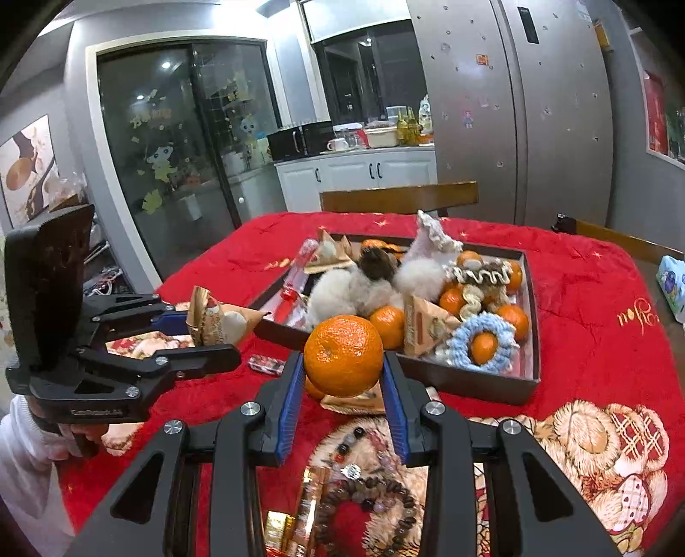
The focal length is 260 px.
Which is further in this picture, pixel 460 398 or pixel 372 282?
pixel 372 282

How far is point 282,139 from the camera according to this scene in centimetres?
179.3

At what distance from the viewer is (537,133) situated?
0.731m

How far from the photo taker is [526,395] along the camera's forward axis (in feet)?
0.544

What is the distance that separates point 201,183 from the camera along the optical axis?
1594 millimetres

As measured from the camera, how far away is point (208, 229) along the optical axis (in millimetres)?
1748

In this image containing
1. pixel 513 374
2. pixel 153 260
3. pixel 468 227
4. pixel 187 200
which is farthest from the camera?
pixel 187 200

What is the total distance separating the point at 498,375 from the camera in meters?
0.169

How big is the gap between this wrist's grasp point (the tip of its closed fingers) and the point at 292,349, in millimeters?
174

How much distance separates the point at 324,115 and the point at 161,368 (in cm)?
240.0

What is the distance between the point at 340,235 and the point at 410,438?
0.386 metres

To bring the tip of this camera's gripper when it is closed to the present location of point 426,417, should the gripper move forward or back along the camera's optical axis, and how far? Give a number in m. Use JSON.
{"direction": "back", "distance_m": 0.056}

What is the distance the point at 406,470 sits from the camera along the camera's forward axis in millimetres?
162

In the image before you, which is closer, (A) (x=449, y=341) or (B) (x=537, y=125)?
(A) (x=449, y=341)

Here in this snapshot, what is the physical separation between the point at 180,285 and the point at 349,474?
0.491 meters

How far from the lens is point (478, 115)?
2.735 ft

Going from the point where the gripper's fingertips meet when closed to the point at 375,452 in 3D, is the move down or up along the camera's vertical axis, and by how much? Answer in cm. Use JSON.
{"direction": "down", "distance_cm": 9.1}

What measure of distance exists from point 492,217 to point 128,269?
2.013 metres

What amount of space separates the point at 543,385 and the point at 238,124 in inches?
91.65

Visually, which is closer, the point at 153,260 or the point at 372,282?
the point at 372,282

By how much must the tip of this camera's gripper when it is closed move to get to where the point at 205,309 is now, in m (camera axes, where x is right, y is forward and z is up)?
(-0.080, 0.010, 0.026)

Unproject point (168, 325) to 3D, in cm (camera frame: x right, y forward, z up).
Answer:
(-12.7, 16.3, -2.5)

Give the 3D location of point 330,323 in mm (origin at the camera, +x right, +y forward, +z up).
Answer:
(-5, 118, -14)

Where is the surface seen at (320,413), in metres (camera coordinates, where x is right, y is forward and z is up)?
(-0.019, 0.220, -0.110)

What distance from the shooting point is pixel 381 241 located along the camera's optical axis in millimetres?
380

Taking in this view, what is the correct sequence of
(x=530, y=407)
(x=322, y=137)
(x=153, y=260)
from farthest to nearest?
1. (x=322, y=137)
2. (x=153, y=260)
3. (x=530, y=407)

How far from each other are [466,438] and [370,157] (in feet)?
5.980
